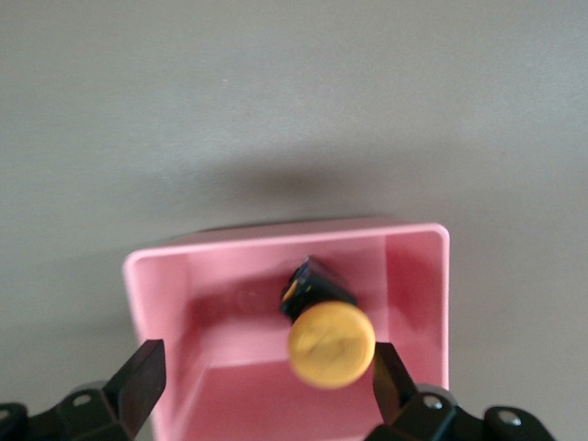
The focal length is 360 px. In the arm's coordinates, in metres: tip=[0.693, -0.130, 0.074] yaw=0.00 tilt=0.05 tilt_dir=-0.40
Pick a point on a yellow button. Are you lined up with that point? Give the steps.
Yellow button: pixel (332, 342)
Where the gripper would land: (273, 297)
Offset right in the picture ~ 0.027 m
Offset up in the picture ~ 0.007 m (as if seen from straight overhead; perspective puts the point's pixel below the landing spot)
Picture right, in the arm's axes = (cos(yaw), sin(yaw)) = (cos(0.00), sin(0.00)) = (1.000, 0.000)
Picture up, in the arm's axes = (-sin(yaw), cos(yaw)) = (0.000, 1.000)
Move = offset right * picture right + offset up * picture up = 0.027 * (1.000, 0.000) + 0.007 * (0.000, 1.000) = (0.027, 0.007) m
Goal = tip + move = (0.693, -0.130) + (0.027, 0.007) = (0.720, -0.123) m
Length of the move = sqrt(0.027**2 + 0.007**2) = 0.028 m
Lined up (within 0.02 m)? 0.028 >= 0.02, so no
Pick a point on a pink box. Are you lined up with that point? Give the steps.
Pink box: pixel (205, 291)
Where the gripper would land: (273, 297)
Offset right in the picture ~ -0.044 m
Offset up in the picture ~ 0.005 m
Picture right, in the arm's axes = (cos(yaw), sin(yaw)) = (cos(0.00), sin(0.00)) = (1.000, 0.000)
Picture up, in the arm's axes = (-sin(yaw), cos(yaw)) = (0.000, 1.000)
Move = offset right * picture right + offset up * picture up = -0.044 * (1.000, 0.000) + 0.005 * (0.000, 1.000) = (-0.044, 0.005) m
Goal = tip + move = (0.693, -0.130) + (-0.044, 0.005) = (0.649, -0.125) m
Length of the move = sqrt((-0.044)**2 + 0.005**2) = 0.044 m
Lined up (within 0.02 m)? 0.044 >= 0.02, so no
